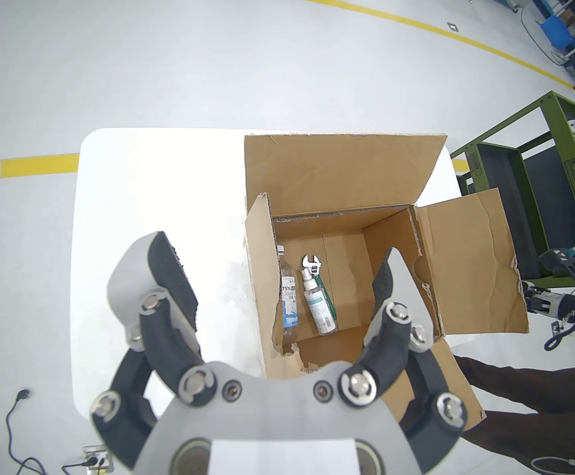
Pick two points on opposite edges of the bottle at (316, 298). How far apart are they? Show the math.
Actual span ≈ 14.3 cm
Endpoints: (305, 267), (328, 333)
Span in the image = √((328 − 305)² + (333 − 267)²) = 70 px
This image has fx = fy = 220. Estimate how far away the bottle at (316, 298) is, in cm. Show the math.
Distance from the camera = focal length × actual span ÷ span in the image = 220 × 14.3 ÷ 70 = 44.9 cm
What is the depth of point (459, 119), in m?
1.653
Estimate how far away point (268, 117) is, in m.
1.284
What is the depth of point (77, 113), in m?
1.036
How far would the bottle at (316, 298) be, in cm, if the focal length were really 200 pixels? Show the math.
Distance from the camera = focal length × actual span ÷ span in the image = 200 × 14.3 ÷ 70 = 40.9 cm
